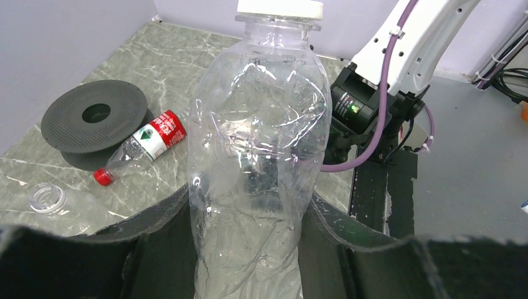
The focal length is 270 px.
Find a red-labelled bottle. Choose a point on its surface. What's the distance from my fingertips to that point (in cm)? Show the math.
Where the fingertips would meet: at (252, 182), depth ≈ 14.9 cm
Red-labelled bottle: at (162, 133), depth ≈ 52.9 cm
Ahead = object depth - fingertip depth = 52.9 - 14.9 = 38.0 cm
Right of the fingertips ≈ -19.3 cm
Down from the fingertips ≈ -5.2 cm
Straight-line distance = sqrt(ahead^2 + right^2 + down^2) = sqrt(38.0^2 + (-19.3)^2 + (-5.2)^2) = 42.9 cm
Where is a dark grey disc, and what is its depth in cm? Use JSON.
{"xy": [94, 116], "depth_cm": 56.8}
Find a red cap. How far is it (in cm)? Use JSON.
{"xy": [103, 177], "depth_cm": 50.2}
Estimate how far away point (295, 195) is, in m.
0.097
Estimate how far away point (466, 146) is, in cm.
60.5
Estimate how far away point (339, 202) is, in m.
0.517
